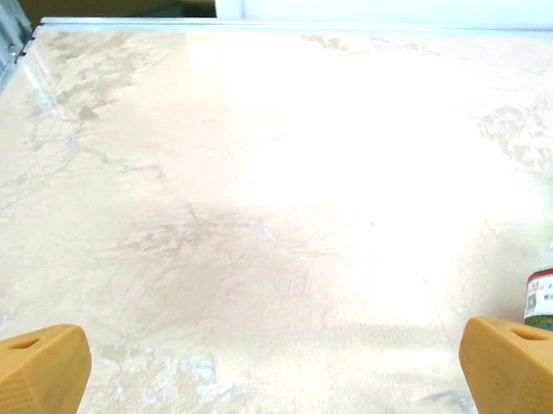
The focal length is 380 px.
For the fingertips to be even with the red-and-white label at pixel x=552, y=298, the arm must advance nine centimetres.
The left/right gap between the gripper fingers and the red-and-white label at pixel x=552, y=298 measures fifteen centimetres right.
